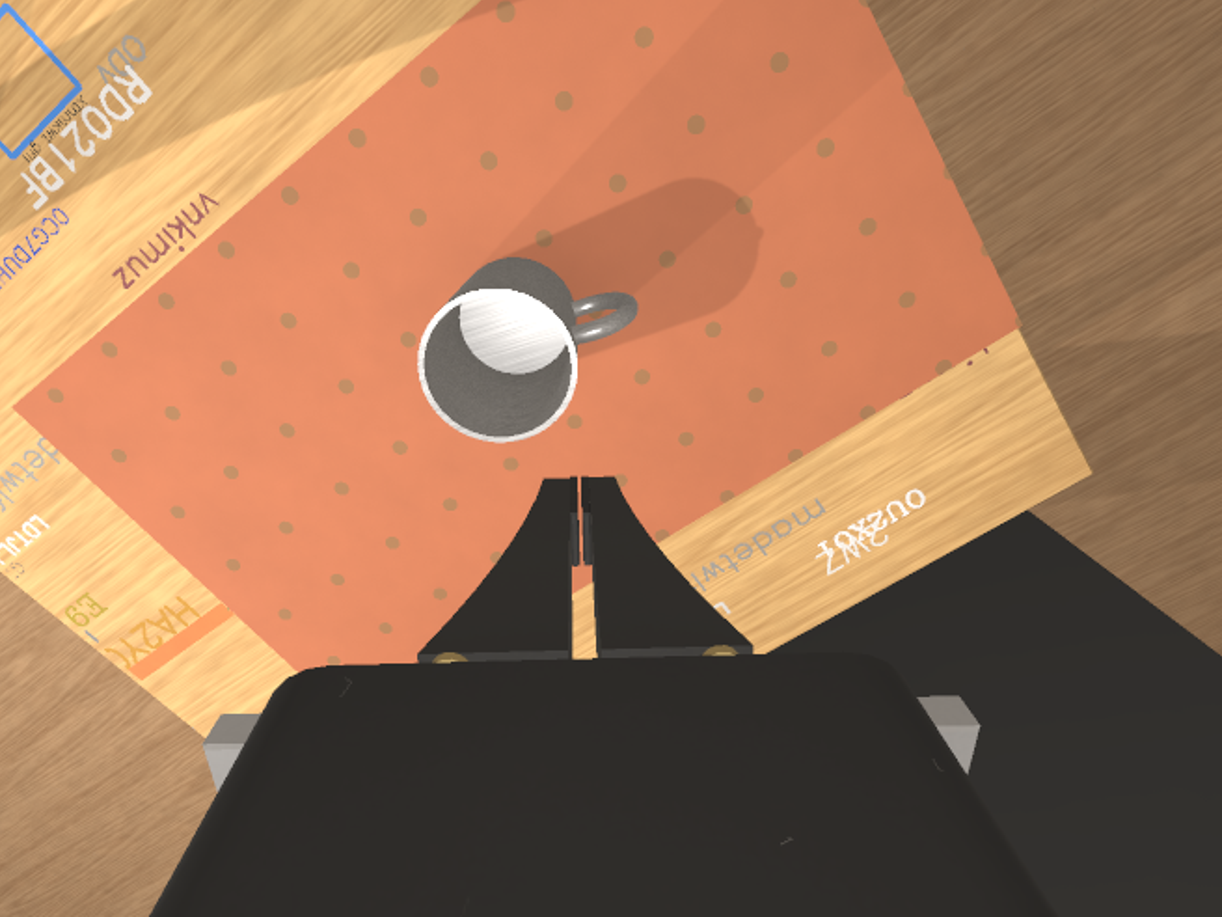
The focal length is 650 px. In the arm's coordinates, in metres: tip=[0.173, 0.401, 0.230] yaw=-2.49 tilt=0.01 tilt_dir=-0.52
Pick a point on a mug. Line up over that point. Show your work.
Mug: at (511, 349)
Spot straight below the gripper: (574, 291)
Gap right in the picture ≈ -0.043 m
Gap up in the picture ≈ -0.035 m
Picture right, in the arm's axes = (cos(yaw), sin(yaw)) = (cos(-2.49), sin(-2.49)) = (-0.795, -0.606)
Picture up, in the arm's axes = (-sin(yaw), cos(yaw)) = (0.606, -0.795)
Move = gap right × picture right + gap up × picture up = -0.043 × (-0.795, -0.606) + (-0.035) × (0.606, -0.795) = (0.013, 0.054) m
New position = tip + move = (0.173, 0.401) + (0.013, 0.054) = (0.186, 0.455) m
Length of the move = √(0.013² + 0.054²) = 0.056 m
Already lined up (within 0.02 m)? 0.056 ≥ 0.02, so no
